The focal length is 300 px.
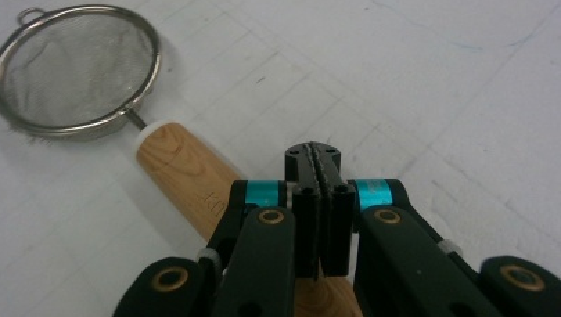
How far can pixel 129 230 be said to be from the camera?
0.375ft

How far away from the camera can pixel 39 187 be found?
12.3cm

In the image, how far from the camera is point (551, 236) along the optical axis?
10.6cm

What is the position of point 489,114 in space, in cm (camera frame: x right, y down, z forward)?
(8.8, -1.9, 12.6)

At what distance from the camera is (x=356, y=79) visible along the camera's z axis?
13.6 cm

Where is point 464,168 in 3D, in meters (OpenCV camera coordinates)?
(0.072, 0.004, 0.117)

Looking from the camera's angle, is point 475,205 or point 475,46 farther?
point 475,46

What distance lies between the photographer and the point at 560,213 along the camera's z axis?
109mm

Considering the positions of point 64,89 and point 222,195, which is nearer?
point 222,195

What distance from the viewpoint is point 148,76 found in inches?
5.09

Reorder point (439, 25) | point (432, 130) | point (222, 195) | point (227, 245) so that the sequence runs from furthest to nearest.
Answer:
1. point (439, 25)
2. point (432, 130)
3. point (222, 195)
4. point (227, 245)

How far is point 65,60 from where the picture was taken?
14.9 cm

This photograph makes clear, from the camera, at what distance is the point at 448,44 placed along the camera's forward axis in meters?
0.141

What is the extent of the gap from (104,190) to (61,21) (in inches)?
4.12

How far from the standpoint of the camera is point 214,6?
6.25 inches

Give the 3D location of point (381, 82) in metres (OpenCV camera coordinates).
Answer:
(0.045, -0.034, 0.135)

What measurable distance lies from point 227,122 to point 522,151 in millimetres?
120

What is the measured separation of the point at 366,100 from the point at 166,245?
100 millimetres

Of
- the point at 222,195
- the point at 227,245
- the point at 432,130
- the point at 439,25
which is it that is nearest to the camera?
the point at 227,245

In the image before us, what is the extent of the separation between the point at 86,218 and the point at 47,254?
0.018 metres

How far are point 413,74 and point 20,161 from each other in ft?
0.581

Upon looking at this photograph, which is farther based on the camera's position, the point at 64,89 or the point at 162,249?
the point at 64,89

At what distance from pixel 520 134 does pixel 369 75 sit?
0.214ft
